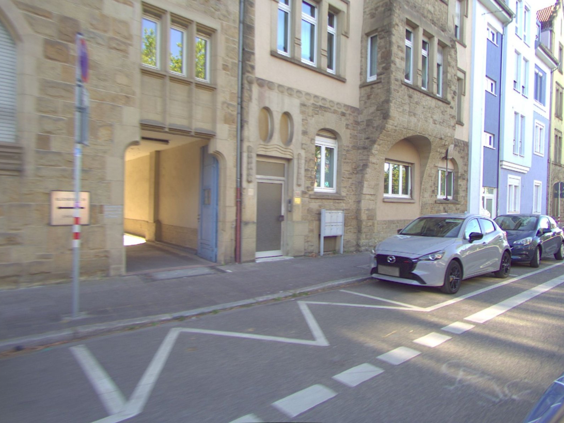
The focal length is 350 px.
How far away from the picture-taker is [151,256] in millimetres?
9049

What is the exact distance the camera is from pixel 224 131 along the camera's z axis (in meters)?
8.40

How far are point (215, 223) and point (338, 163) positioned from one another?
182 inches

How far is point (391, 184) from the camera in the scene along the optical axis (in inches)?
602

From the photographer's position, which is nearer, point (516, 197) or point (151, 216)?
point (151, 216)

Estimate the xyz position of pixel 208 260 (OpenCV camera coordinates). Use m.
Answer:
(-1.88, 1.19, 8.91)

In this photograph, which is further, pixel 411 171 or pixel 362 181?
pixel 411 171

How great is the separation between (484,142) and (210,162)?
48.5ft

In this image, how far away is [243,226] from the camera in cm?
876

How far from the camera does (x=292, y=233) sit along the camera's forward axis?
9.90 metres

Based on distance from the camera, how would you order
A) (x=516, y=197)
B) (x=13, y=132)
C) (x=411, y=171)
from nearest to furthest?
(x=13, y=132) → (x=411, y=171) → (x=516, y=197)

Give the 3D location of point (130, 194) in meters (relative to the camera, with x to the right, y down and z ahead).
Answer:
(-6.48, -0.72, 15.05)

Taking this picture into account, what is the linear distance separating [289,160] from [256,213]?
1827 millimetres

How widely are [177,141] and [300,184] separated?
4.01 meters

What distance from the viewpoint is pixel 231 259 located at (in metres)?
8.57

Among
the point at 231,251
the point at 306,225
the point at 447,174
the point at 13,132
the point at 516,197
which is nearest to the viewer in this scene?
the point at 13,132

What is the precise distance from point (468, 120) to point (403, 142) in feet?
20.3

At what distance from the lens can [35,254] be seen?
610 cm

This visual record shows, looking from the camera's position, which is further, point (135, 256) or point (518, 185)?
point (518, 185)

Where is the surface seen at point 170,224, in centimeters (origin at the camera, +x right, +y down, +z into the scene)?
(-369, 40, 1165)

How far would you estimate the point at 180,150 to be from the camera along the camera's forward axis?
36.0ft

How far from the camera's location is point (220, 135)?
8.34 meters

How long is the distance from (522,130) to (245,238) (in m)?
19.6
